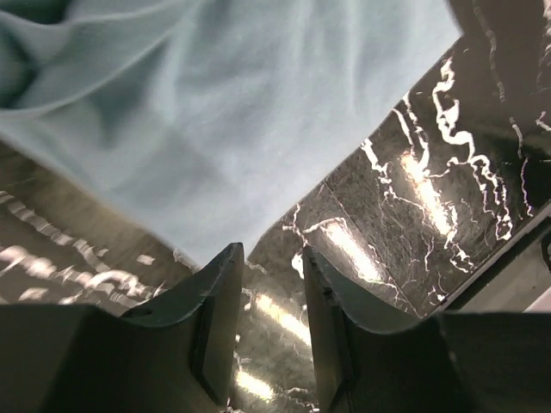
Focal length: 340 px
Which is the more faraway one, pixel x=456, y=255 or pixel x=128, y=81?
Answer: pixel x=456, y=255
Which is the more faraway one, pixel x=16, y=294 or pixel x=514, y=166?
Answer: pixel x=514, y=166
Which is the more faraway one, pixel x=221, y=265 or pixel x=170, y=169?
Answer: pixel x=170, y=169
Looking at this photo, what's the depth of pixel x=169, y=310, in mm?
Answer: 75 mm
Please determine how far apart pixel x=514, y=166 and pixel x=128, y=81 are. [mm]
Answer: 361 mm
